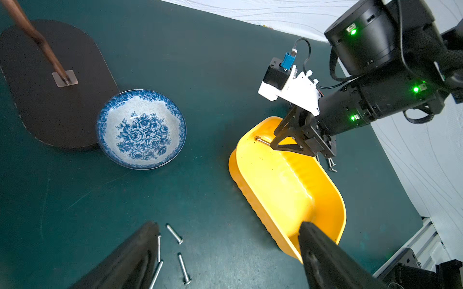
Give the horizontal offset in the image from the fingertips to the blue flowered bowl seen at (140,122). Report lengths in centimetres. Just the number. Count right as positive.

-14.8

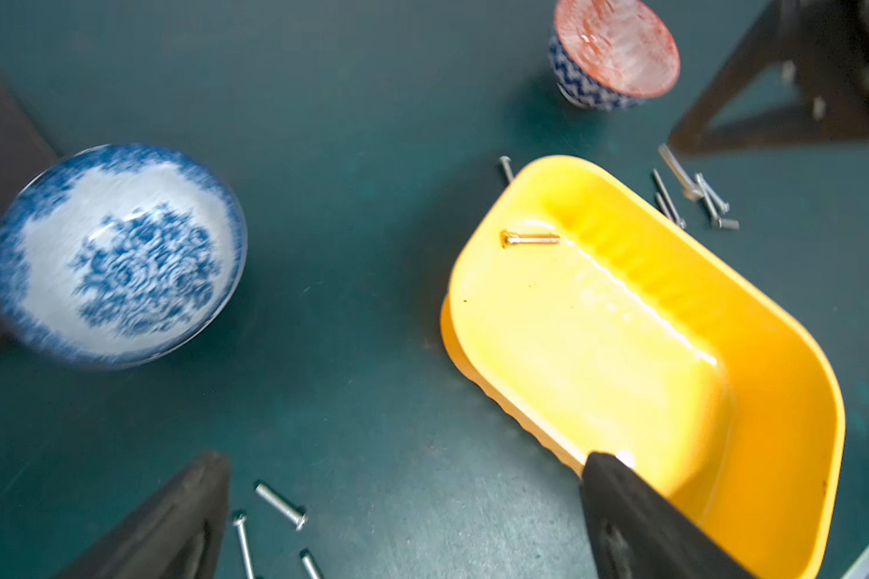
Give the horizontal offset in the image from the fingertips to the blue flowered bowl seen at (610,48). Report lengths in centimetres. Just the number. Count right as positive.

19.4

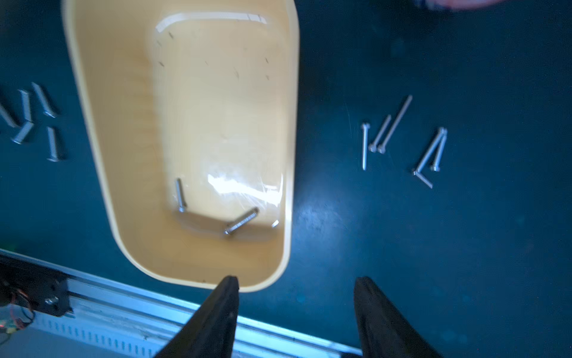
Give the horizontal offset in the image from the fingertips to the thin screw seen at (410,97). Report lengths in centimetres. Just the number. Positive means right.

11.3

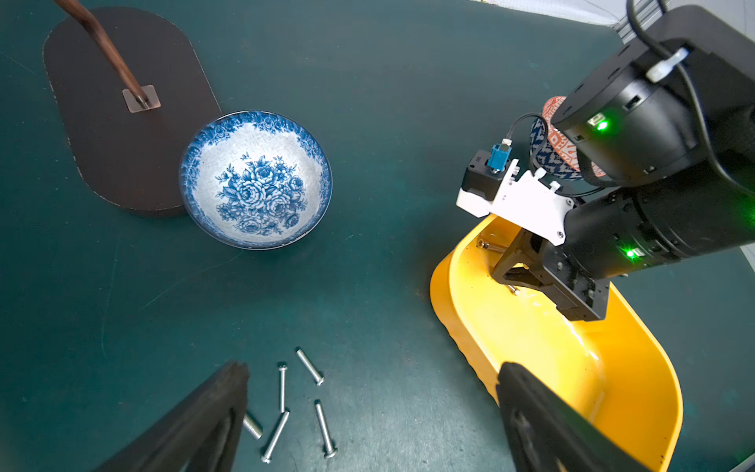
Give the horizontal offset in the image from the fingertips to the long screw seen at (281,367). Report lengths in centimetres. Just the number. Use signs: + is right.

-7.8

